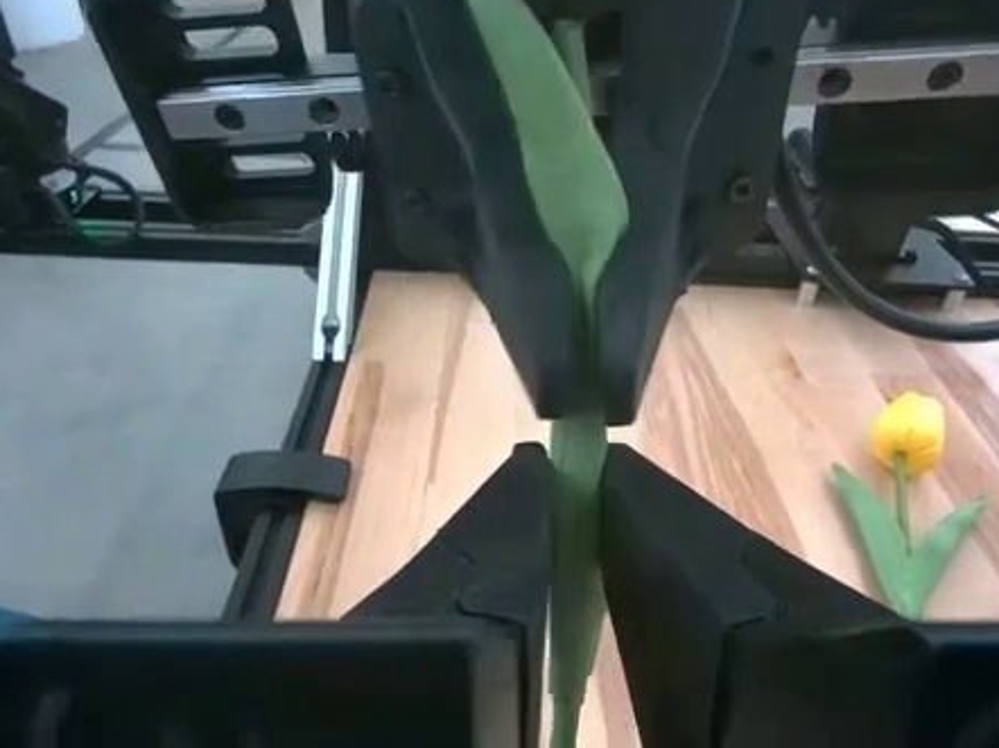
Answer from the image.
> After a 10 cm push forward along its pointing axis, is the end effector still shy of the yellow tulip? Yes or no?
Yes.
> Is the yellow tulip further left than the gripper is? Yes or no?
No.
